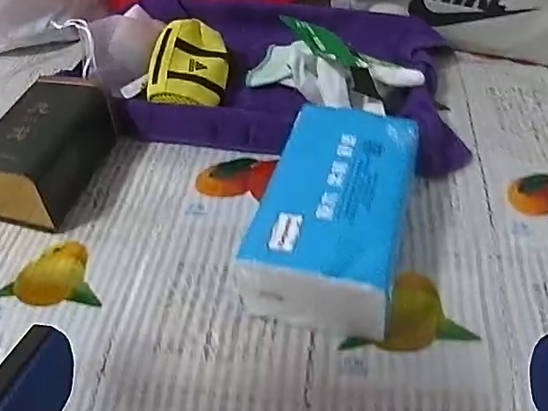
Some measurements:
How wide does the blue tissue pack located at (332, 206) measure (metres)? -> The blue tissue pack located at (332, 206): about 0.088 m.
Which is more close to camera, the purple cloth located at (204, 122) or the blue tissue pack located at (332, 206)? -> Going with the blue tissue pack.
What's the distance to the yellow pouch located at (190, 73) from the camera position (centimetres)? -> Estimated at 47.3 cm.
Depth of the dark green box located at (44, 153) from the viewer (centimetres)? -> Approximately 36.7 cm.
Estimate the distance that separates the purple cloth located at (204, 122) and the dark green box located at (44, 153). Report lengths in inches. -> I get 5.3 in.
